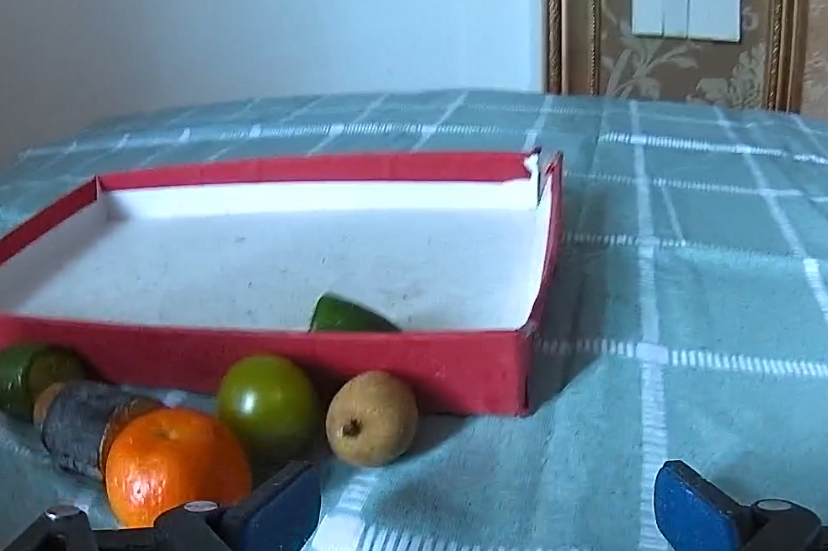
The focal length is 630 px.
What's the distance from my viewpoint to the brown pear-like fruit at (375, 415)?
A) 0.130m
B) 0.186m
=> B)
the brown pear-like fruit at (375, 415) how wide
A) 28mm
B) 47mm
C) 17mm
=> A)
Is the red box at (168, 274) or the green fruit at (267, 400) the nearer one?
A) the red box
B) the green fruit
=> B)
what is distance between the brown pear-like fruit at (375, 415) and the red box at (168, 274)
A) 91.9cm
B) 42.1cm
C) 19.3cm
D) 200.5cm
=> C)
